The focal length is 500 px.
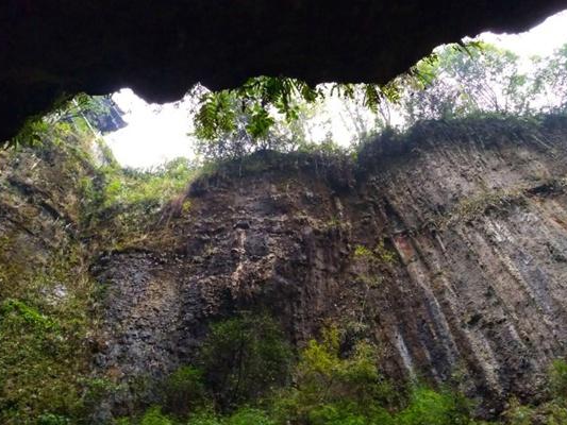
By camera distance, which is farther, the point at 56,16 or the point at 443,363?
the point at 443,363

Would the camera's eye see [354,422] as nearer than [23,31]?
No

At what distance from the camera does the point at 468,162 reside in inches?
682

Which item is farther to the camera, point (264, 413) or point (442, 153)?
point (442, 153)

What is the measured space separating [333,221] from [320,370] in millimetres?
6411

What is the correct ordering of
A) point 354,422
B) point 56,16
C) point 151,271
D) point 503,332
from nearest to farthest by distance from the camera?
point 56,16 → point 354,422 → point 503,332 → point 151,271

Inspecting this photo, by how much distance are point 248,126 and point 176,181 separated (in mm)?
15025

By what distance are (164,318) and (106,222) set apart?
4.40m

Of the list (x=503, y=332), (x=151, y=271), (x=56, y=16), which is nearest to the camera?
(x=56, y=16)

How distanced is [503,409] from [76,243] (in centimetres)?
1238

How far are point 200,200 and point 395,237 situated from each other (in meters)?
6.64

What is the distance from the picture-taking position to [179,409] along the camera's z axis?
34.1 ft

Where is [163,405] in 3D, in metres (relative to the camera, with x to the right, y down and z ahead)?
(-2.49, 4.01, 10.48)

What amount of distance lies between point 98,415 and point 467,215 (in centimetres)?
1153

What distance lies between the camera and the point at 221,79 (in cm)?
394

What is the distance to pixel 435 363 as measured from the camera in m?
12.9

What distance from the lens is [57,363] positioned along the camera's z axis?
1105 centimetres

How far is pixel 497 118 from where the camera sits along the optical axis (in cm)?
1876

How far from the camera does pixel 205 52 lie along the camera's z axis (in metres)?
3.69

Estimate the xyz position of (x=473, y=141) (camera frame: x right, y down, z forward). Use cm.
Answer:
(691, -257, 1808)

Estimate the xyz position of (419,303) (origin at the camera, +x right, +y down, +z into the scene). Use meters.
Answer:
(3.90, 2.60, 14.31)

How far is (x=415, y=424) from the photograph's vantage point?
31.0ft

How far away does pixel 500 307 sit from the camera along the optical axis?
13044 mm
